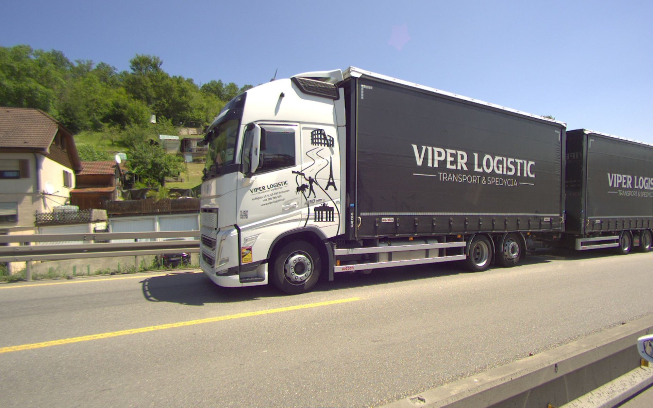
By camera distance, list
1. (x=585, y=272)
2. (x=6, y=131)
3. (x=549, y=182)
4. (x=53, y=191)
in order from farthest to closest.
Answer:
(x=53, y=191), (x=6, y=131), (x=549, y=182), (x=585, y=272)

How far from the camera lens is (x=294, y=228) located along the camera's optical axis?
5.93m

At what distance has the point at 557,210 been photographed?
10.1 m

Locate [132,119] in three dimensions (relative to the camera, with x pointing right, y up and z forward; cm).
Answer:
(-3167, 1346, 5398)

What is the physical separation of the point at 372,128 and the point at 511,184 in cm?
453

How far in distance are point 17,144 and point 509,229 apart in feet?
94.6

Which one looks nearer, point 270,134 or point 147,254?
point 270,134

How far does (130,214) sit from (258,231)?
2193 cm

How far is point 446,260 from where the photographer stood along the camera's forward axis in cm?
942

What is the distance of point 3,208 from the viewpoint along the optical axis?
22.2 meters

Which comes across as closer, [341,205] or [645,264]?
[341,205]

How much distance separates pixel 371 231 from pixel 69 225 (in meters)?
24.3

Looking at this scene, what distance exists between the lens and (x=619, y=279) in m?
7.20

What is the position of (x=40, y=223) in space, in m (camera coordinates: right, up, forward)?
(-18.70, -1.04, 21.75)

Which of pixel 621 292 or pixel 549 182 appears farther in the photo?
pixel 549 182

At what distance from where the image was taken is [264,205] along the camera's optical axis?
243 inches

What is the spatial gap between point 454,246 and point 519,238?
8.92 feet

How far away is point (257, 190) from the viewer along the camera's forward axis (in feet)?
21.0

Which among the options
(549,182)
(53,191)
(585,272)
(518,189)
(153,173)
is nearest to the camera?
(585,272)

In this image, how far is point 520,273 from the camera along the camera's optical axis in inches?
301

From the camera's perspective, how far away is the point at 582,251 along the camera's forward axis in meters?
11.9

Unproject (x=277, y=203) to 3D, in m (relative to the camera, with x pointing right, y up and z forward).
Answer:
(-0.90, 0.05, 5.81)

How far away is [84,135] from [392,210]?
67330 mm
